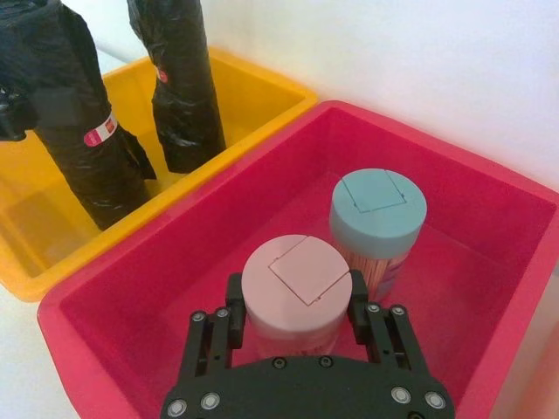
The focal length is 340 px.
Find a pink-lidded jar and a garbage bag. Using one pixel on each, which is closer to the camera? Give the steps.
Pink-lidded jar: at (295, 275), depth ≈ 14.9 cm
Garbage bag: at (168, 25), depth ≈ 22.1 cm
Depths: 14.9 < 22.1
Answer: pink-lidded jar
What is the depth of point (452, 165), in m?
0.23
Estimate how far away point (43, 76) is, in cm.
18.0
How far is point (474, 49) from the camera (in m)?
0.20
